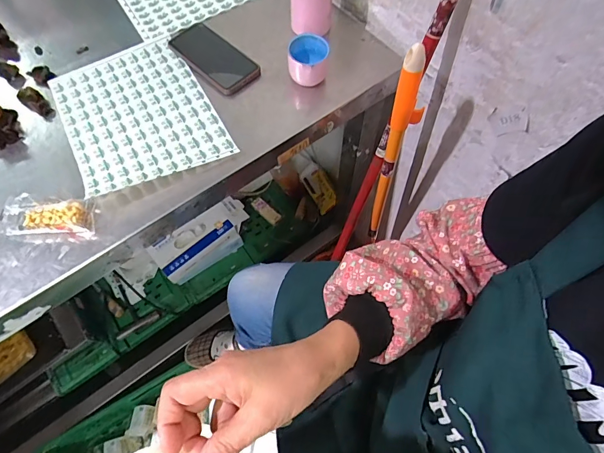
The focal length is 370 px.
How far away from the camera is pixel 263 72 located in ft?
1.997

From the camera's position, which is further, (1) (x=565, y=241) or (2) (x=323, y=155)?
(2) (x=323, y=155)

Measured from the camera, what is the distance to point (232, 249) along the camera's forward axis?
105.7 centimetres

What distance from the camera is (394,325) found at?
32.9 centimetres

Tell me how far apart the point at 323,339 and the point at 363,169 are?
625 millimetres

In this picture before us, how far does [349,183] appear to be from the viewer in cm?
98.8

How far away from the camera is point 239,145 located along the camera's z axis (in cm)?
54.7

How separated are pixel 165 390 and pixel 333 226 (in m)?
0.863

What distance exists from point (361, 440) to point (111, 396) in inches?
30.46

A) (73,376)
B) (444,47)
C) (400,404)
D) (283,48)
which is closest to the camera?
(400,404)

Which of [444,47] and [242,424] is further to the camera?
[444,47]

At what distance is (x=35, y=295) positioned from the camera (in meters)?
0.470

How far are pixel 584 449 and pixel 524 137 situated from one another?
1.404 ft

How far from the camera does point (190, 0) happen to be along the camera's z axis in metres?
0.690

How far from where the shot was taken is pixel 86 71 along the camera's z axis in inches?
24.25

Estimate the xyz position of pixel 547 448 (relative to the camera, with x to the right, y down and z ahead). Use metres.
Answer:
(0.155, 0.140, 0.236)

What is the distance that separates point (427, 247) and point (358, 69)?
0.357m

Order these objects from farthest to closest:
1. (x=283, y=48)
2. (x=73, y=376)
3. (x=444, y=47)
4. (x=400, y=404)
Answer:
(x=73, y=376) → (x=283, y=48) → (x=444, y=47) → (x=400, y=404)

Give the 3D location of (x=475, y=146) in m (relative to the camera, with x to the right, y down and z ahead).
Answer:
(0.282, -0.130, 0.609)

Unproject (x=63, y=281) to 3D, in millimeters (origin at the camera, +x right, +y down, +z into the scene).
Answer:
(-310, 71, 486)

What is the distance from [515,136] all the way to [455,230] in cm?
26.0

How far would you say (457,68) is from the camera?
54.8 cm

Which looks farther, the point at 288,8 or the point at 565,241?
the point at 288,8
